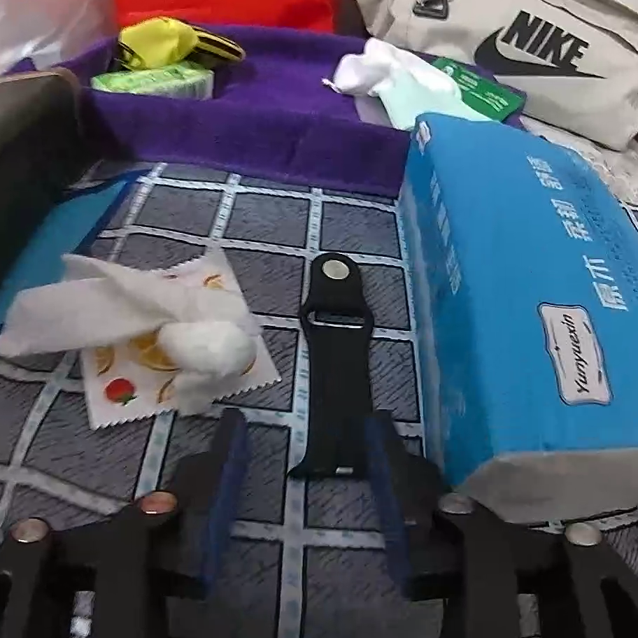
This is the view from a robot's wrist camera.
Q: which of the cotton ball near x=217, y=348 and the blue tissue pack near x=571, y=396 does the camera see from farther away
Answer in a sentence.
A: Ranking the cotton ball near x=217, y=348 and the blue tissue pack near x=571, y=396 by depth, the farther comes out as the cotton ball.
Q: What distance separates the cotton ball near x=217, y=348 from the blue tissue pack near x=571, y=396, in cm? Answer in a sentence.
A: The actual distance between the cotton ball near x=217, y=348 and the blue tissue pack near x=571, y=396 is close to 9.4 centimetres.
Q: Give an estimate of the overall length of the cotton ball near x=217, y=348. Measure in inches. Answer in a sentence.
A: Based on the photo, the length of the cotton ball near x=217, y=348 is estimated at 1.1 inches.
